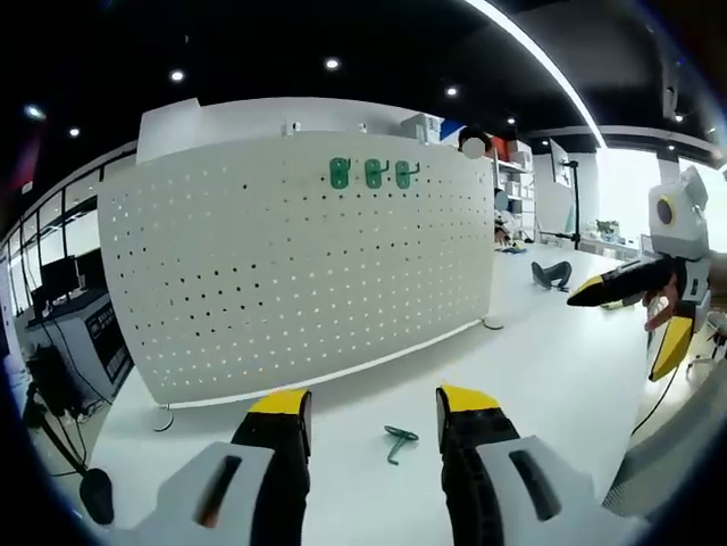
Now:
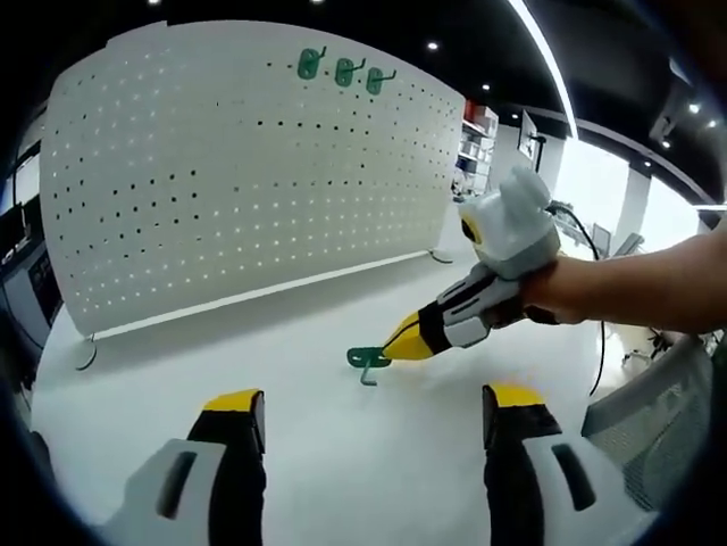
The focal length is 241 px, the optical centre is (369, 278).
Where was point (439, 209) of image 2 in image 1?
[486, 278]
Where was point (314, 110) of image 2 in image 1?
[350, 216]
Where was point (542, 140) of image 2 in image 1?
[574, 164]
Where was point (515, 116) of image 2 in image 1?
[545, 143]
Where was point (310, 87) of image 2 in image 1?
[345, 195]
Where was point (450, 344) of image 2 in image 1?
hidden
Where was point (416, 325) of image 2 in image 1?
hidden
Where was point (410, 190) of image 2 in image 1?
[455, 269]
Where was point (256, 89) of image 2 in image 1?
[298, 206]
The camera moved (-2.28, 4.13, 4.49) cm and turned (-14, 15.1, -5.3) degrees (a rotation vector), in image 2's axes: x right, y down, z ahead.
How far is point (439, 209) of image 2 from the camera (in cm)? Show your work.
Match in image 1: (486, 278)
Lens distortion: too large to triangulate
Depth ~ 48.8 cm
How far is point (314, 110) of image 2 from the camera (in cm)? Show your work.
Match in image 1: (350, 216)
Lens distortion: too large to triangulate
Depth ~ 23.9 cm
